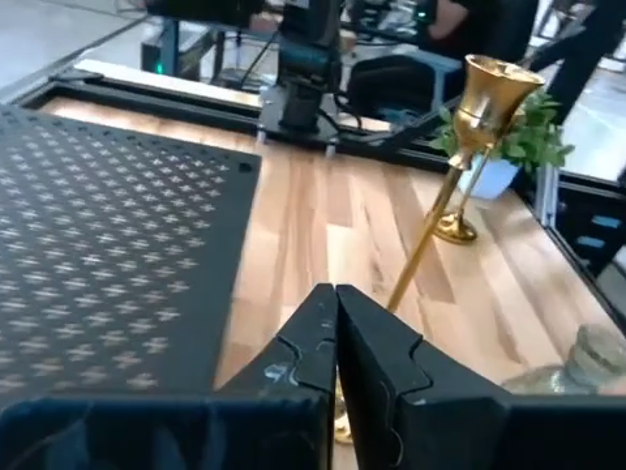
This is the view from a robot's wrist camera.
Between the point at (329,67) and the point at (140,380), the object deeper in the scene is the point at (329,67).
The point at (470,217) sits 585 mm from the camera.
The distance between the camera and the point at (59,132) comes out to 263 mm.
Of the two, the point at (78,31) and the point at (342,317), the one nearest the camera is the point at (342,317).
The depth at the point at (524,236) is 575 mm.
